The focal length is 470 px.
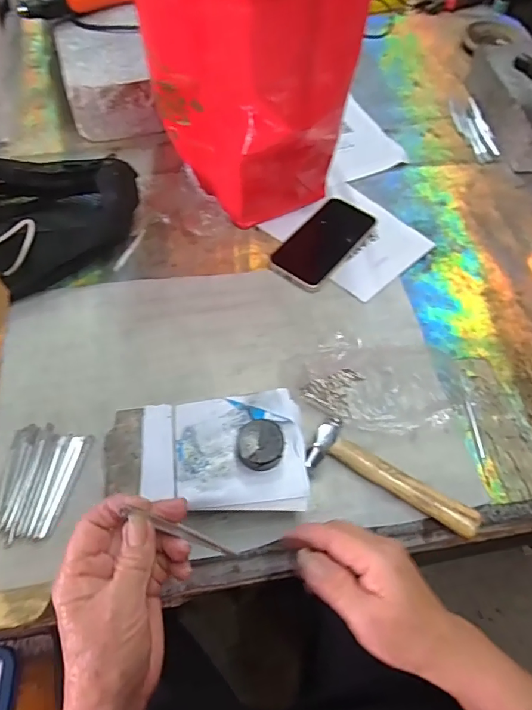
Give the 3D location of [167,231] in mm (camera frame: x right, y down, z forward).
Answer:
(-121, -153, 578)

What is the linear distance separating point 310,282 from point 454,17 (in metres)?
0.716

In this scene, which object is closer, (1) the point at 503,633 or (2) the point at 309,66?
(2) the point at 309,66

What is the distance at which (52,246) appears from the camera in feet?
1.751

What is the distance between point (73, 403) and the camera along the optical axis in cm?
45.5

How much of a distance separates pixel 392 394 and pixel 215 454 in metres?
0.194

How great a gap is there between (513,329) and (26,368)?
52.1 centimetres

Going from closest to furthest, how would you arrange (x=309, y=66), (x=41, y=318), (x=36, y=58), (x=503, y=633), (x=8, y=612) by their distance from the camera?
(x=8, y=612) < (x=309, y=66) < (x=41, y=318) < (x=36, y=58) < (x=503, y=633)

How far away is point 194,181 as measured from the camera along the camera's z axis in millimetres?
586

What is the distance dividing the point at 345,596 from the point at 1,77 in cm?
71.3

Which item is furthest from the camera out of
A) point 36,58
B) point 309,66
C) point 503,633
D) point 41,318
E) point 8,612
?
point 503,633

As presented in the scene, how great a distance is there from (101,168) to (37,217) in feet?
0.305

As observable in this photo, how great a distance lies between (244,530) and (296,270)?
0.291 meters

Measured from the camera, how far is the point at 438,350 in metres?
0.502

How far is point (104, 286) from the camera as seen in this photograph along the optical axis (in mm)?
520

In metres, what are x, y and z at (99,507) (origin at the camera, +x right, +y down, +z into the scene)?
(-0.103, 0.094, 0.289)

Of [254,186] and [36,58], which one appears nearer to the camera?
[254,186]

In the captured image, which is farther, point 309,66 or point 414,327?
point 414,327

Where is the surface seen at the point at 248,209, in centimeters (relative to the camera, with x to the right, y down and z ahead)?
(-2.1, -17.6, 56.7)

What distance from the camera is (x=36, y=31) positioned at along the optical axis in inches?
29.51

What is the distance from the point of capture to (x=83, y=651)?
0.249m

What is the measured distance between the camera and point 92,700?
0.243 metres

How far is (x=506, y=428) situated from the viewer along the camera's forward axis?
1.523 feet
